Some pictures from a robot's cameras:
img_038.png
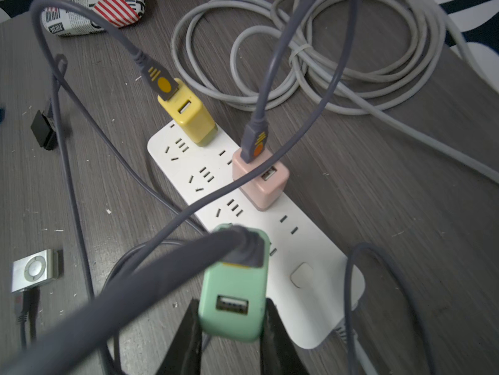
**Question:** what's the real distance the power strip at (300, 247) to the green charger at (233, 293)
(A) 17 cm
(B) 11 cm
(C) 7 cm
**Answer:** (B) 11 cm

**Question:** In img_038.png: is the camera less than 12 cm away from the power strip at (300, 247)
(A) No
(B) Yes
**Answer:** (A) No

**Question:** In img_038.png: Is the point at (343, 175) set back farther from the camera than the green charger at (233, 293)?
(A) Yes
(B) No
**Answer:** (A) Yes

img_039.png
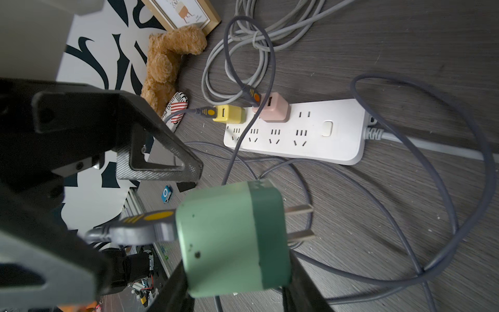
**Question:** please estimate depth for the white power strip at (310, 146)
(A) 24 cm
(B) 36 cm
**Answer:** (A) 24 cm

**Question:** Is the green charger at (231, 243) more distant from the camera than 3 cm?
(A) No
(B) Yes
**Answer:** (B) Yes

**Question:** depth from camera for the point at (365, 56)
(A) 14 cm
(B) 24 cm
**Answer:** (B) 24 cm

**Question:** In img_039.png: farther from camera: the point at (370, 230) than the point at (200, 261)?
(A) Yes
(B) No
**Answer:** (A) Yes

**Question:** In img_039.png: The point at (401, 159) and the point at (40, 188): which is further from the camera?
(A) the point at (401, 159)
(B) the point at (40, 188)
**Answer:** (A) the point at (401, 159)

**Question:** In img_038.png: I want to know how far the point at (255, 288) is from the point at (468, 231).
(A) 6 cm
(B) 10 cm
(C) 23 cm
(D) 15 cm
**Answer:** (C) 23 cm

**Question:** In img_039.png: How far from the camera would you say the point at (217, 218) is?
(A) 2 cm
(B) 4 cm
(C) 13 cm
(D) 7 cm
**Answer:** (D) 7 cm

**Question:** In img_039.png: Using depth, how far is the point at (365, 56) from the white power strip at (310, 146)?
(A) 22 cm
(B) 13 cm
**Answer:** (B) 13 cm

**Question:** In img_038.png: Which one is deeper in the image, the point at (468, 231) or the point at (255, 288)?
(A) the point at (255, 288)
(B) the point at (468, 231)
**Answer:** (B) the point at (468, 231)

